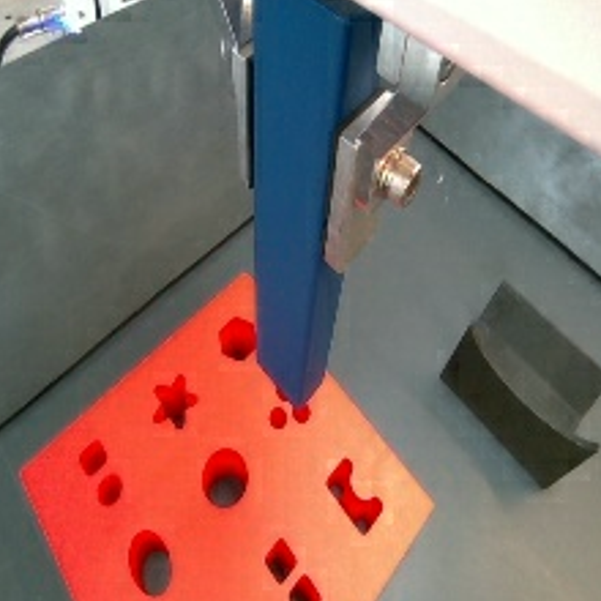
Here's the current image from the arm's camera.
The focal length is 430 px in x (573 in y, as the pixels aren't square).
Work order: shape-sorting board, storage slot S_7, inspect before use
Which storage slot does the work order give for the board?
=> The work order gives storage slot S_7.
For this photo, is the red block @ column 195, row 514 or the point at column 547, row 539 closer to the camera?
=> the red block @ column 195, row 514
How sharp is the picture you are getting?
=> It is somewhat soft and low in resolution, but the main objects are clear.
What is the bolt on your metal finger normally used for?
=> A bolt like that is used to fasten parts together.
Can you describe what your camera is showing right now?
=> I see a blue bar held between metal gripper fingers above a red board with variously shaped holes, with a dark curved block to the right on a grey surface.
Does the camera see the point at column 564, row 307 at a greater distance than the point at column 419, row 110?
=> yep
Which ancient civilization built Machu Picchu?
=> The Inca
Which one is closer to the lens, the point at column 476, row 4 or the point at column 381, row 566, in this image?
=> the point at column 476, row 4
